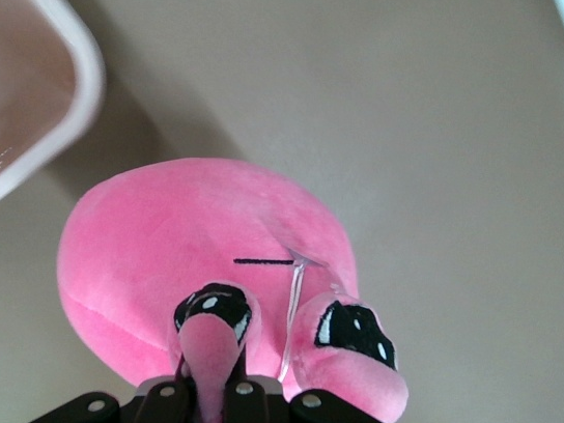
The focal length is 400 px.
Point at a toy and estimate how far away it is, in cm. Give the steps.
Position in the image: (199, 259)
Edges: (70, 322), (355, 281)
Size in pixels = √((355 - 70)² + (322 - 281)²) = 288 px
Real size ≈ 15.2 cm
Distance from the camera = focal length × real size / size in pixels = 400 × 15.2 / 288 = 21.1 cm
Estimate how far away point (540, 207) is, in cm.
52.5
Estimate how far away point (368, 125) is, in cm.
47.3
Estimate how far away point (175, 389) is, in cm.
11.9
